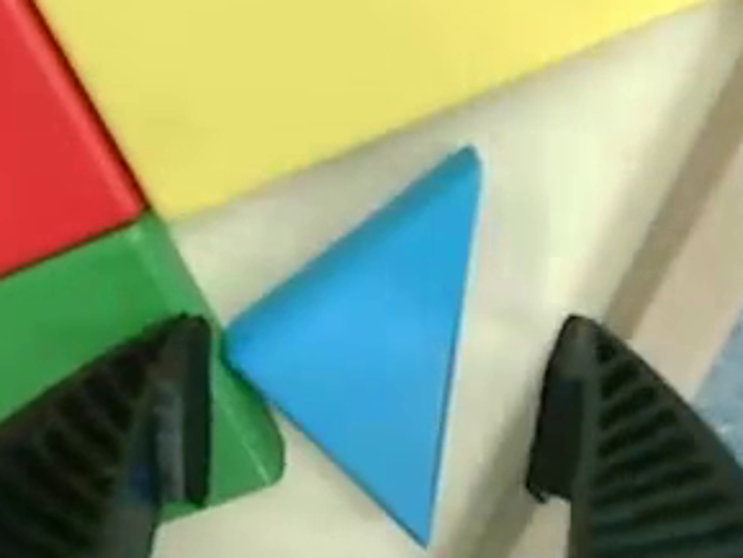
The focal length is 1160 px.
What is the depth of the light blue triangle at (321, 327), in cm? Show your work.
True size ≈ 2.3 cm
Opposite edges: (239, 315), (455, 348)
Apparent size = √((455 − 239)² + (348 − 315)²) = 219 px
Distance = focal length × true size ÷ apparent size = 1160 × 2.3 ÷ 219 = 12.2 cm
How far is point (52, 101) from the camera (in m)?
0.114
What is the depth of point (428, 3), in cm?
10.9
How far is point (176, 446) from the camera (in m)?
0.110
